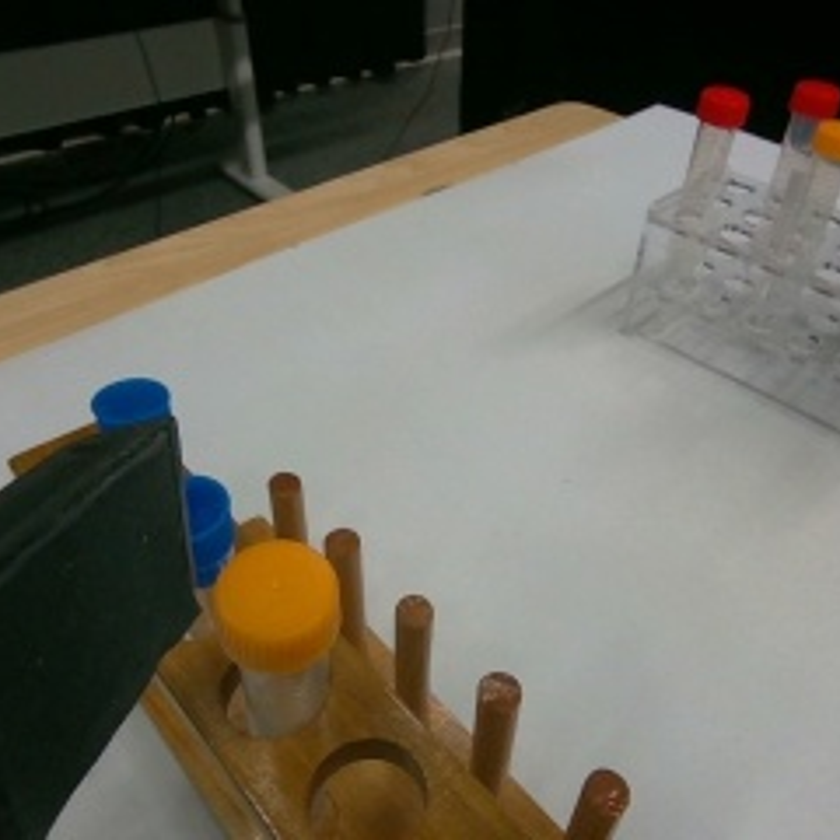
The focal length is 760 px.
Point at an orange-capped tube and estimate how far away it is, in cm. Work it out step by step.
Pixel: (274, 600)
Opposite edges: (229, 652), (339, 617)
Span in the image = sqrt((339 - 229)^2 + (652 - 617)^2) = 115 px
True span ≈ 1.8 cm
Depth = focal length * true span / span in the image = 760 * 1.8 / 115 = 11.9 cm
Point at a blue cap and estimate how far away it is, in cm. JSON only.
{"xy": [208, 498], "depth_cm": 14.8}
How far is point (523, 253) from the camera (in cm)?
47.4
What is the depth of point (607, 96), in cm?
126.9
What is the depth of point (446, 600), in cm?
27.8
